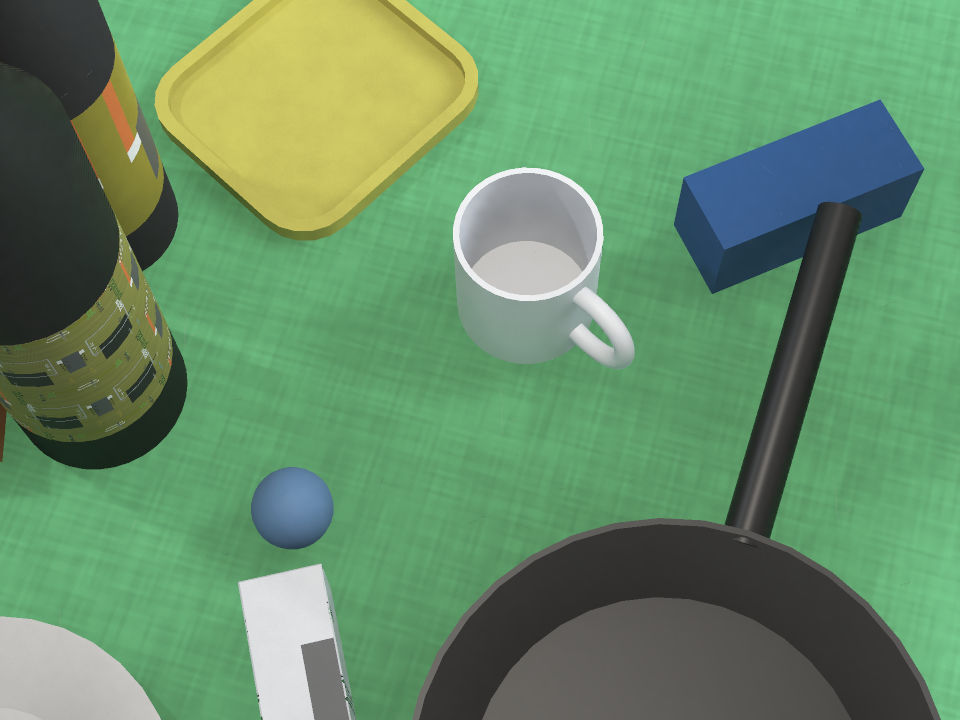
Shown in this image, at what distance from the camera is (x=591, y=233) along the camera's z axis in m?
0.77

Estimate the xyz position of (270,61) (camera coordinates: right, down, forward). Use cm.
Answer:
(-11.8, -16.8, 88.0)

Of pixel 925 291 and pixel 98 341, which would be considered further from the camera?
pixel 925 291

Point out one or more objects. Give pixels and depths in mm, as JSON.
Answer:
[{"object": "ball", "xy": [292, 508], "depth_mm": 739}, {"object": "block", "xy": [786, 190], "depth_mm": 789}]

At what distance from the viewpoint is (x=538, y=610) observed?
73.7 centimetres

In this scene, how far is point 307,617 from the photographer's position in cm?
71.0

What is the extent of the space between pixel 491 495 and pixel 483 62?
0.840ft

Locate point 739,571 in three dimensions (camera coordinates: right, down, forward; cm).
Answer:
(12.2, 10.0, 73.7)

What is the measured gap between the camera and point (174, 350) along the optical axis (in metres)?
0.78

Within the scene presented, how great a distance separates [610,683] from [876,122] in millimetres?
316

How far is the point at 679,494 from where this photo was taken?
2.556ft

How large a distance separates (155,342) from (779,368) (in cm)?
29.5

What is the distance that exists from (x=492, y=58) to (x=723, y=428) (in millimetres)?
252

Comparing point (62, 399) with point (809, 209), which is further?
point (809, 209)

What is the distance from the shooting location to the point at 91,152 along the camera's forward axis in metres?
0.72

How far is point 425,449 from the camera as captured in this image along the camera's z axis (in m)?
0.79

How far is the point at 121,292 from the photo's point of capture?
0.67 meters

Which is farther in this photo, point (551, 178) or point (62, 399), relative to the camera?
point (551, 178)
